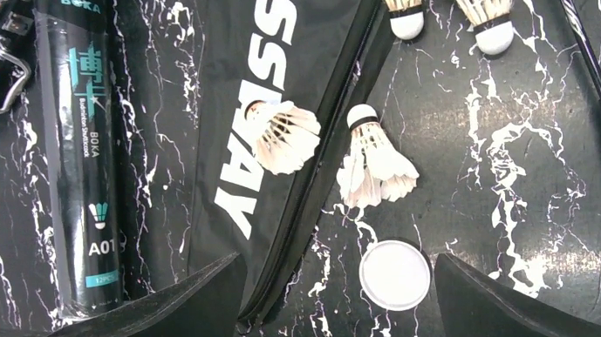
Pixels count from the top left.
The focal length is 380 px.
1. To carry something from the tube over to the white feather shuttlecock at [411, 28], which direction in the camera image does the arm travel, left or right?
right
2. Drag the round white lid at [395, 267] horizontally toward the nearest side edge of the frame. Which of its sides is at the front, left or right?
right
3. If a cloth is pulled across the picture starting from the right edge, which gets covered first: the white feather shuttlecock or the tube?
the white feather shuttlecock
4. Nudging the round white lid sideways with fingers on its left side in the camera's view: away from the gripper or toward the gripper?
away from the gripper
